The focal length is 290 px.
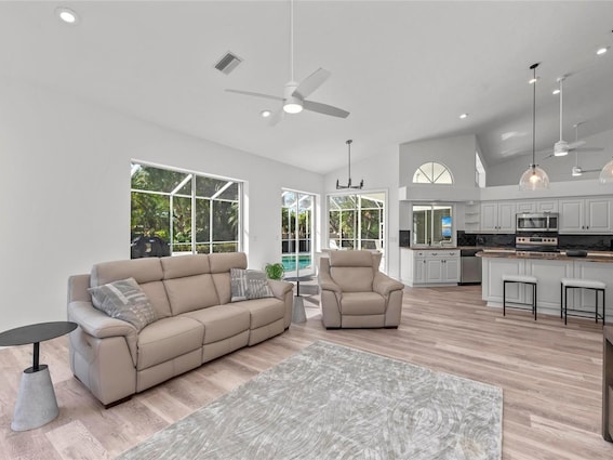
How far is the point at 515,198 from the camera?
7.02 m

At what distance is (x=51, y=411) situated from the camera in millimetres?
2017

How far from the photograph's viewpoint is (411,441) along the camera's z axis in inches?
73.0

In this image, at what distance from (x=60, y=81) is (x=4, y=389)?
10.4ft

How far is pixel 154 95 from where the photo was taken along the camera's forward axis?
3.81 m

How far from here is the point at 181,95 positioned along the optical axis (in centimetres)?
388

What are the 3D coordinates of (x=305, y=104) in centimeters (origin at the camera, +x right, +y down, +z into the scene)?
(-1, -112, 263)

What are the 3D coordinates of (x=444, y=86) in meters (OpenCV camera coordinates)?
(2.14, -2.22, 4.58)

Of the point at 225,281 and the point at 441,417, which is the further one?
the point at 225,281

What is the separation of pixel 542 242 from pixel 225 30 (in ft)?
25.0

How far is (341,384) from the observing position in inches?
98.8

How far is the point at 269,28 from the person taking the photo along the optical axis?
9.57 feet

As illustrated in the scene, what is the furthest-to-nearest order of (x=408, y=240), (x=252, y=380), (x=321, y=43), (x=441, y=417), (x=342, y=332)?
(x=408, y=240) > (x=342, y=332) > (x=321, y=43) > (x=252, y=380) > (x=441, y=417)

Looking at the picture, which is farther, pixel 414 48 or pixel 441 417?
pixel 414 48

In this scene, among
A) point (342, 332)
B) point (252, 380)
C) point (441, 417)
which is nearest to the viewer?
point (441, 417)

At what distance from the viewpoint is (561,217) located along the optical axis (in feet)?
22.1

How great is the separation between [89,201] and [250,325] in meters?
2.73

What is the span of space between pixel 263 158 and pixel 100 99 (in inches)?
132

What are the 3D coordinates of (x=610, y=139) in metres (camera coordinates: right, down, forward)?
(7.88, -2.36, 7.78)

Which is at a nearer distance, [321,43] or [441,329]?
[321,43]

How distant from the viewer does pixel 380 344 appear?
11.3 ft

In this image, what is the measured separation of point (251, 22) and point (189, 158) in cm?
281

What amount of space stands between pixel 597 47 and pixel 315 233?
644cm
